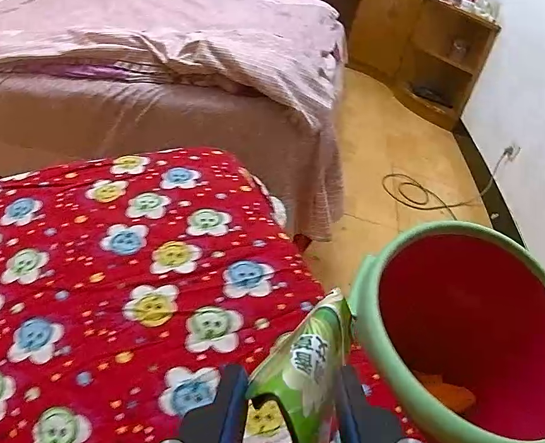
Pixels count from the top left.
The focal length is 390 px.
**At what distance from the camera does point (105, 221) appear?**
Approximately 315 mm.

**Give the depth of point (215, 3) relative to the camera.**
1529 mm, roughly.

**Camera distance of point (418, 407)?**
217 mm, roughly.

**Depth of point (389, 188) from the viewer?**
About 1572 mm from the camera.

**distance from camera to point (333, 204)?**
The camera is 937 mm from point (333, 204).

**Point (537, 221) and point (451, 314): which one is nearer to the camera?**
Point (451, 314), by the look of it.

**How far does point (537, 221) sit from point (215, 3)?**
Around 1594 mm, point to point.

